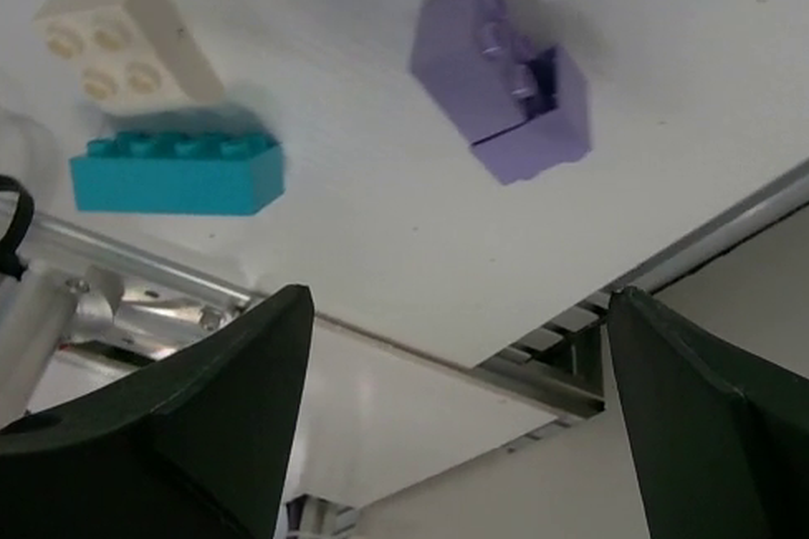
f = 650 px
[request] Which side of the gripper, left or right, faces toward the cyan lego seen at x=129, y=172 in the camera image?
Options: right | left
[reply] left
[request] When the cyan lego seen at x=129, y=172 is spotted after the purple lego seen at x=512, y=98 during a straight side-to-side glance across the photo, toward which side, right or left, is the glance moving?
Options: right | left
[reply] left
